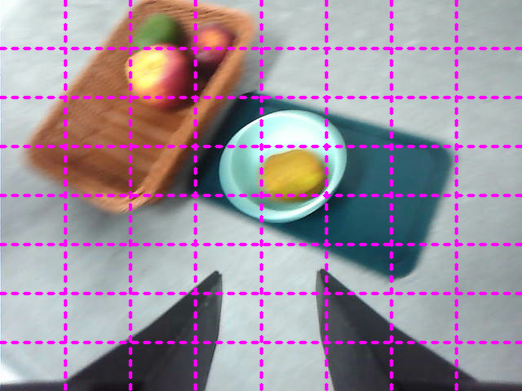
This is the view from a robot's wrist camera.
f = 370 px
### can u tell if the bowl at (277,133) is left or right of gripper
right

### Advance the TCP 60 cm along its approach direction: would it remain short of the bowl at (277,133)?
no

